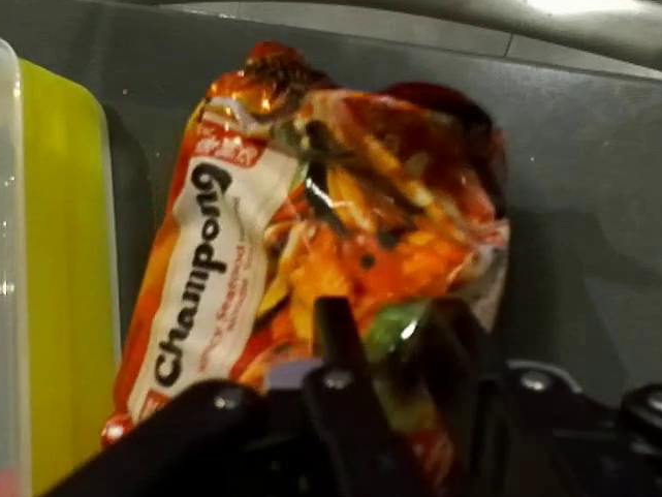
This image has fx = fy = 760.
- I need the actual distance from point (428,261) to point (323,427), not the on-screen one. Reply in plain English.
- Roughly 7.5cm in a straight line.
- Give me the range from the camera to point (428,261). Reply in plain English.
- Around 17.6cm.
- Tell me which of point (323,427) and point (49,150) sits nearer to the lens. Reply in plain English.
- Point (323,427) is closer to the camera.
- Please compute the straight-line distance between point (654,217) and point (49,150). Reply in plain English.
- Looks like 22.6cm.
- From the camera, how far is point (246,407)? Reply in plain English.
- I'd say 11.7cm.
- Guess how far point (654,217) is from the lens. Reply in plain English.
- Its depth is about 21.2cm.
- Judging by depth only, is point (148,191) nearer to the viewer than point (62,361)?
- no
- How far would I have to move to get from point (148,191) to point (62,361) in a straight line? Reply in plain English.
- Straight line: 8.9cm.
